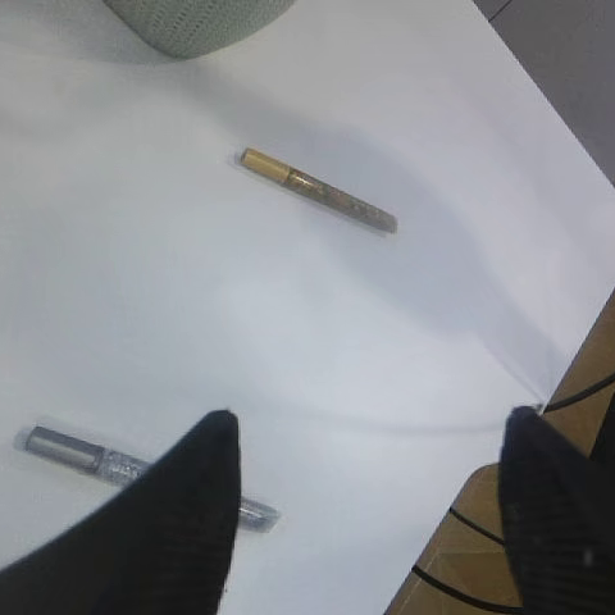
From fingertips to the silver glitter glue pen @ [92, 456], what's the distance? In centimeters, please. Answer in a sentence. -> It's 21.9 cm.
For a student exercise: find the displacement, in the gripper frame, from the fingertips to the green basket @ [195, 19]. In centimeters, please. Answer in a sentence. -> I'd say 10.6 cm to the left, 8.6 cm up and 32.0 cm forward.
How far must you still advance to be level with the gold glue pen @ [318, 191]? In centimeters, please. Tell me briefly. -> 33.4 cm.
